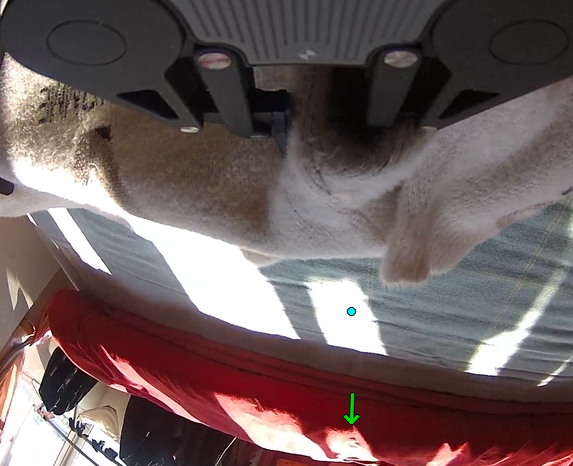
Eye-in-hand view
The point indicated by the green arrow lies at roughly 49.6 centimeters from the camera.
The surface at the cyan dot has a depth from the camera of 38.9 centimeters.
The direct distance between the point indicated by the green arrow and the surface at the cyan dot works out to 27.1 centimeters.
